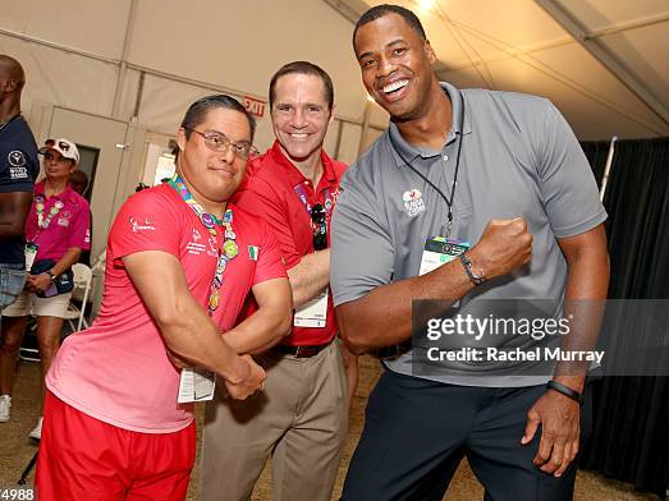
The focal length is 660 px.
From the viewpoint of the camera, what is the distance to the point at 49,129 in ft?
26.5

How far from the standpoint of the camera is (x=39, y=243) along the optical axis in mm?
4290

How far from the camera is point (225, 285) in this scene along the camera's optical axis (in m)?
1.88

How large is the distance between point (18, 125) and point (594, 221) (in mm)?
2526

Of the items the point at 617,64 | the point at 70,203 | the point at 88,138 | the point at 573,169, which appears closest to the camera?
the point at 573,169

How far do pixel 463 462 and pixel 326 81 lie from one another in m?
3.49

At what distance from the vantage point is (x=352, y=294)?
1657 millimetres

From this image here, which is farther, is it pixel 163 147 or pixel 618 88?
pixel 163 147

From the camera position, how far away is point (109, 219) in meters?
8.55

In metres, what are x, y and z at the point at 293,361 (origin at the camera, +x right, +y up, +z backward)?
(-0.14, -0.38, -2.25)

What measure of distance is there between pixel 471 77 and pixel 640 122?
2.27 metres

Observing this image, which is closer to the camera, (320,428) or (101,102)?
(320,428)

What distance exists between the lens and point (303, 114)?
232cm

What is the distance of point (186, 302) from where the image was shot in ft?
5.46

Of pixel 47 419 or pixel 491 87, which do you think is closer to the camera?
pixel 47 419

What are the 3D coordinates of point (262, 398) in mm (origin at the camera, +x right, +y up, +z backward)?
(-239, -493, -2214)

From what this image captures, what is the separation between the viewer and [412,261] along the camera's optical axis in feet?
5.53

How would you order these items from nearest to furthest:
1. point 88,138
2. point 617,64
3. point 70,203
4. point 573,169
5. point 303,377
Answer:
1. point 573,169
2. point 303,377
3. point 70,203
4. point 617,64
5. point 88,138

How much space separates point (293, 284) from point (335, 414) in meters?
0.54

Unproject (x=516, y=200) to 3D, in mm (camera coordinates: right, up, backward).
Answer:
(437, 121, -1588)

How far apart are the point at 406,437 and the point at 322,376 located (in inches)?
26.4

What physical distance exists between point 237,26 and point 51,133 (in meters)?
2.91

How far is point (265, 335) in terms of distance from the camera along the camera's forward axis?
189 cm
